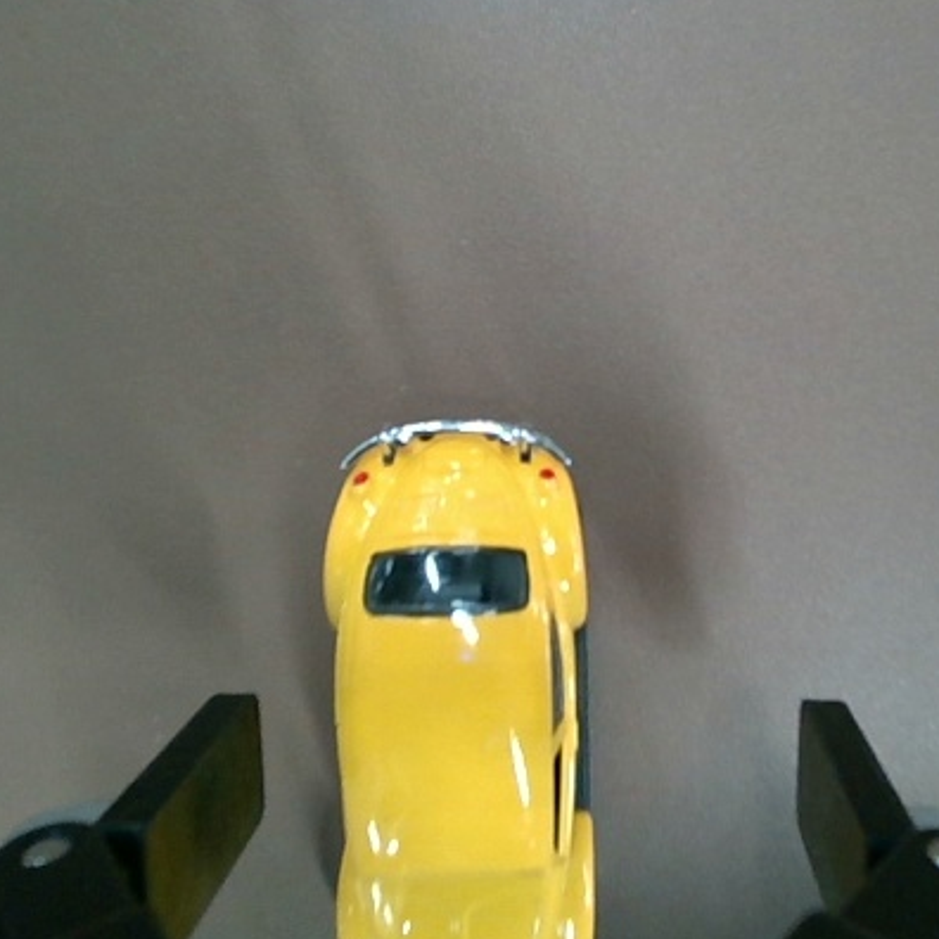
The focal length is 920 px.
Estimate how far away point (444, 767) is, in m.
0.14
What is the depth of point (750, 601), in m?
0.18
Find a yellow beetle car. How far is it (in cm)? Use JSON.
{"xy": [454, 551], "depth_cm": 14.4}
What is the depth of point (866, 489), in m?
0.18
